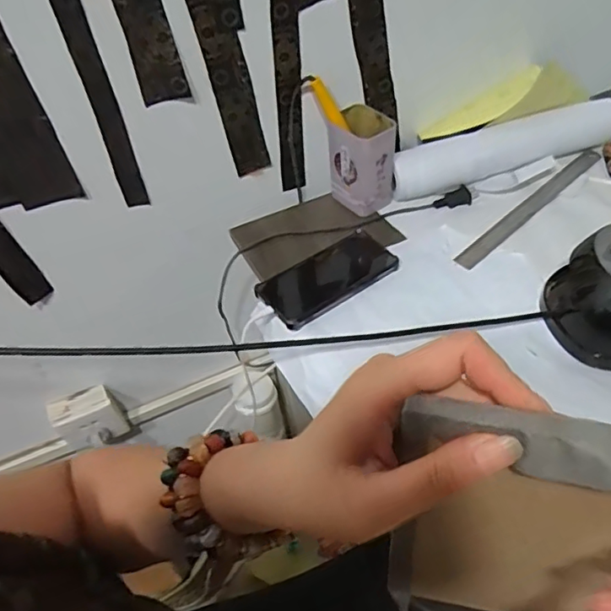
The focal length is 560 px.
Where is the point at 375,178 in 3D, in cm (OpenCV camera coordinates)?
(9.8, -16.1, 73.2)

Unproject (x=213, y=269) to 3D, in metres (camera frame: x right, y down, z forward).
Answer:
(-0.117, -0.044, 0.780)

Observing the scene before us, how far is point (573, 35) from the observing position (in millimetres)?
790

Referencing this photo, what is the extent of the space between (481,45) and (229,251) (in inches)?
17.60

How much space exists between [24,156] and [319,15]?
1.142ft

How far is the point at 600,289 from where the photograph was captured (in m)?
0.584

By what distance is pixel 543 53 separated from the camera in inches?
31.47

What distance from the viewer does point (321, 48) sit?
0.687 metres

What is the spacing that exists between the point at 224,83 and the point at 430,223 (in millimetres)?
301

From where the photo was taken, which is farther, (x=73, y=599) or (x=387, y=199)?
(x=387, y=199)

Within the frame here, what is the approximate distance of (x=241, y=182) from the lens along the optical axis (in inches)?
29.67

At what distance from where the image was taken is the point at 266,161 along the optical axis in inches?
29.46

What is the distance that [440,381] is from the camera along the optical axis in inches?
8.69

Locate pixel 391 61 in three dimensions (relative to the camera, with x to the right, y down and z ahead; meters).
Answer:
(0.120, -0.317, 0.757)

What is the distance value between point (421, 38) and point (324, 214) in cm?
25.8

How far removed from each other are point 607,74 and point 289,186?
1.858 feet

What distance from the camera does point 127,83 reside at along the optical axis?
641mm

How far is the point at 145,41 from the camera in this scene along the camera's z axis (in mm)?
610

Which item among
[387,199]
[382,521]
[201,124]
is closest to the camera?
[382,521]

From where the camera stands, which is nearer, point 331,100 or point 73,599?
point 73,599

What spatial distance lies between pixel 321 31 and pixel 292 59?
0.148ft

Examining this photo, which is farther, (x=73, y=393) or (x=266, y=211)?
(x=73, y=393)

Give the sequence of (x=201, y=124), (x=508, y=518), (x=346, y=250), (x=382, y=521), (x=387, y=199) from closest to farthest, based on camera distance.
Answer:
(x=382, y=521), (x=508, y=518), (x=201, y=124), (x=387, y=199), (x=346, y=250)
